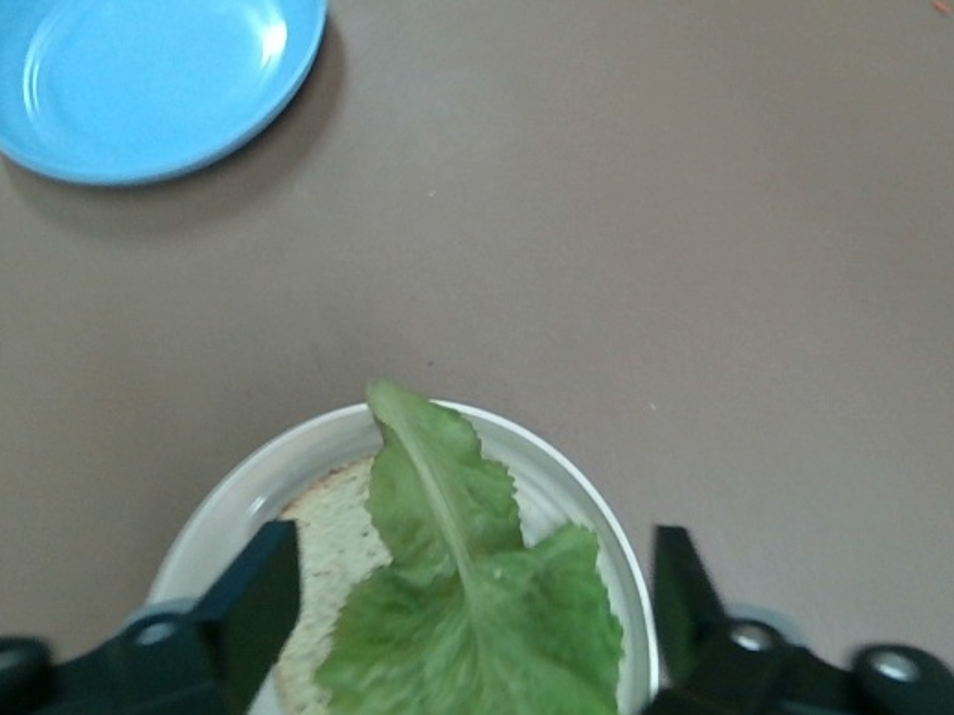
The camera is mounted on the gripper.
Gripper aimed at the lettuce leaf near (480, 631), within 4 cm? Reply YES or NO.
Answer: NO.
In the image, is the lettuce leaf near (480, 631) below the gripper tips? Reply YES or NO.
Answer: YES.
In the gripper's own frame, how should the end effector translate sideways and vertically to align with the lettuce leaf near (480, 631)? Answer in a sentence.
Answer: In the gripper frame, pointing the fingers straight at the lettuce leaf near (480, 631) calls for a shift of 0.4 cm to the left and 5.7 cm down.
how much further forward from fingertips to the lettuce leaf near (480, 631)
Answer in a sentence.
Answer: In the pointing direction, the distance still to close between the jaws and the lettuce leaf near (480, 631) is 6.0 cm.
